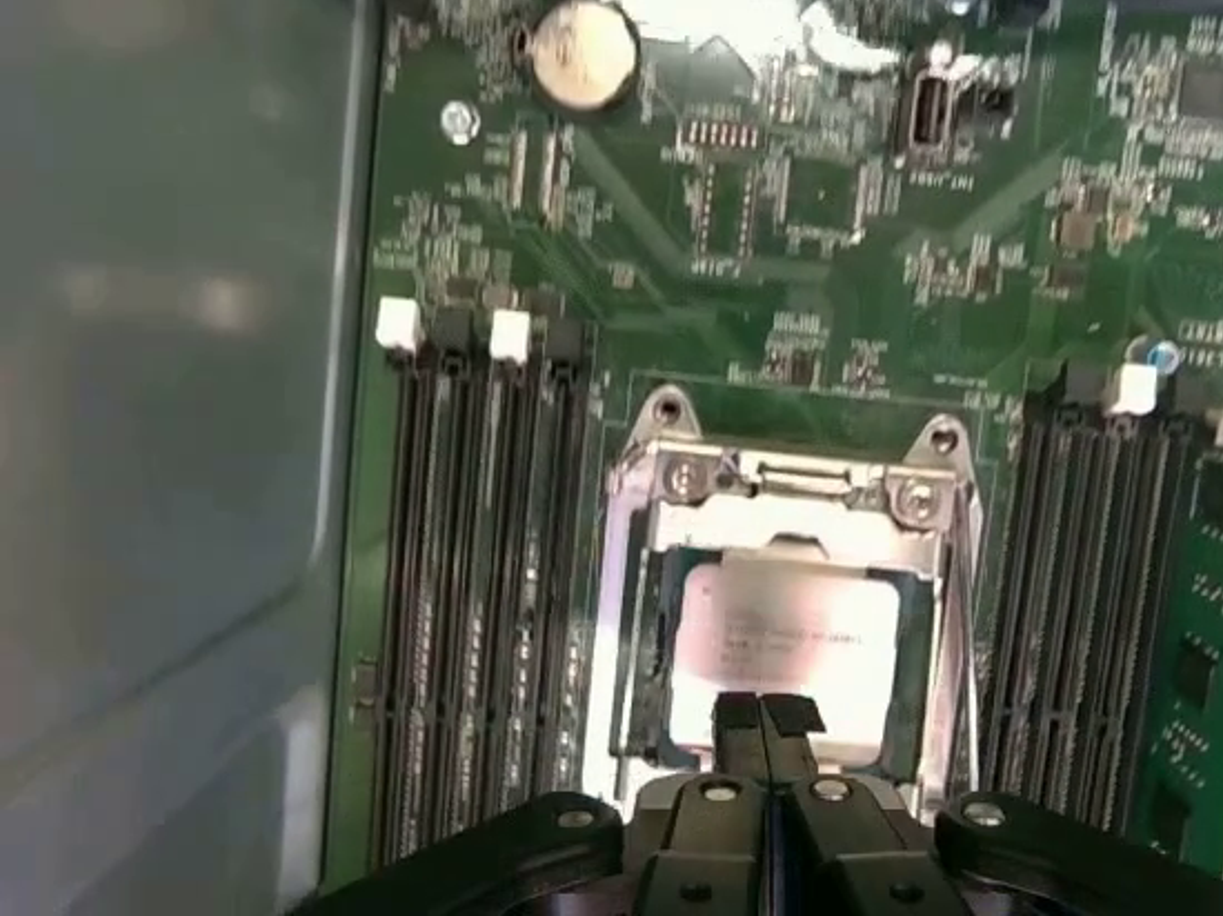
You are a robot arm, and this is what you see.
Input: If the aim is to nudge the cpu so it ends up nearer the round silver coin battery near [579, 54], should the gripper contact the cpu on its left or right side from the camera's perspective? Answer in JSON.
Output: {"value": "right"}
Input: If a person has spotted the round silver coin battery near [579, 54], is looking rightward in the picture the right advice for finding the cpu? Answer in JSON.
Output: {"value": "yes"}
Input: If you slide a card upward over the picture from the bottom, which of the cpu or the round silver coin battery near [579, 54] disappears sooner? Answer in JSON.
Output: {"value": "the cpu"}
